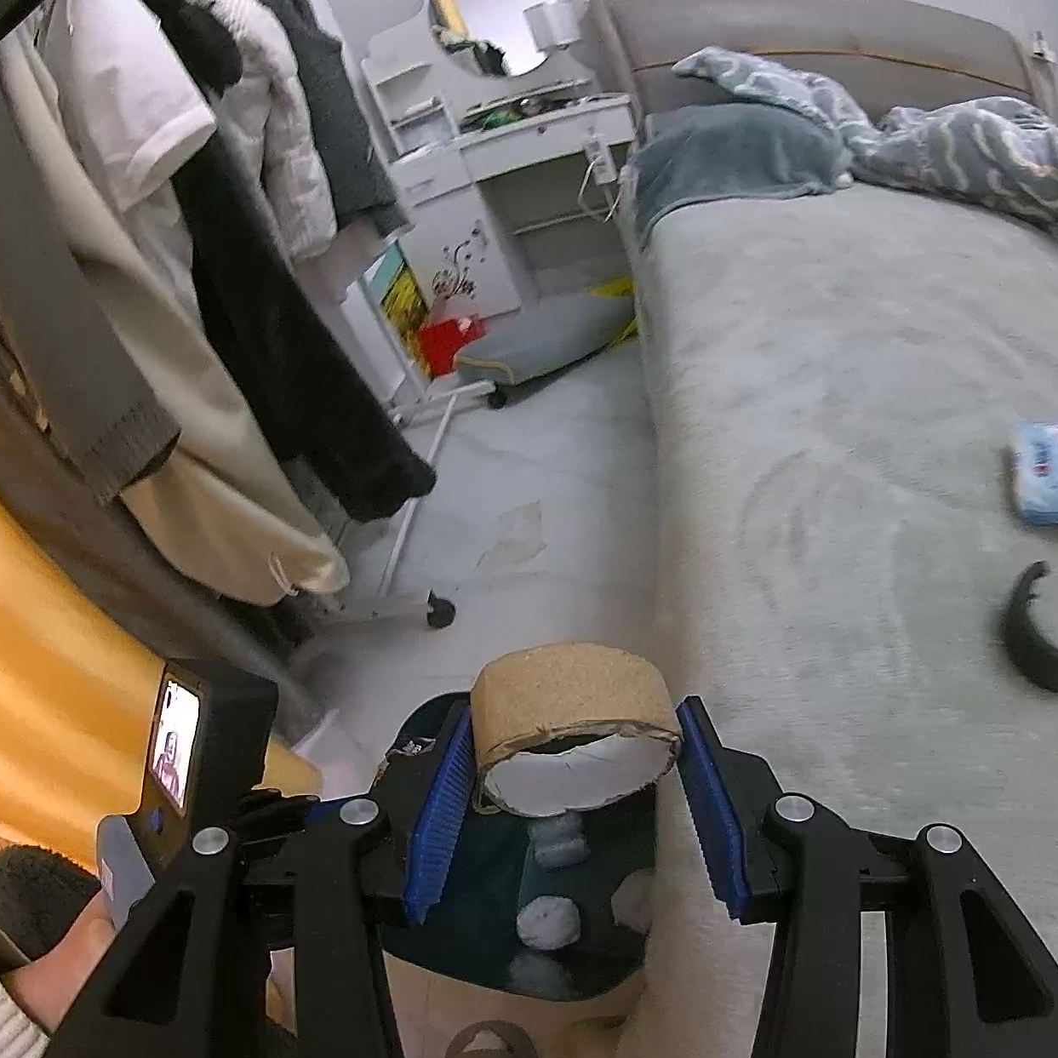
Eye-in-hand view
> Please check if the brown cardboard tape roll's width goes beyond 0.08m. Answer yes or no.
no
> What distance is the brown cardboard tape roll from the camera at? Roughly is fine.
0.09m
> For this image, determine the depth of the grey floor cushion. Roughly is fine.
1.23m
